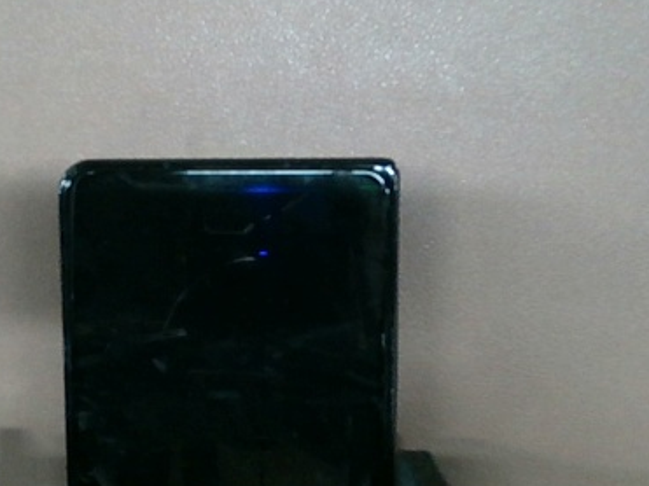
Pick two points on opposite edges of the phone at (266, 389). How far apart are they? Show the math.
Actual size ≈ 6.9 cm
Endpoints: (67, 389), (394, 389)
Apparent size = 394 - 67 = 327 px
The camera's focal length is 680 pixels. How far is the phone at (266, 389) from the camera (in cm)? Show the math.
Depth = focal length · actual size / apparent size = 680 · 6.9 / 327 = 14.3 cm
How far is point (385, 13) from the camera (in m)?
0.141
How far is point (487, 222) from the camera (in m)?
0.145
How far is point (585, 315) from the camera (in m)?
0.146
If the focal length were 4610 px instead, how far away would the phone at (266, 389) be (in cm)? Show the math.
Depth = focal length · actual size / apparent size = 4610 · 6.9 / 327 = 97.3 cm
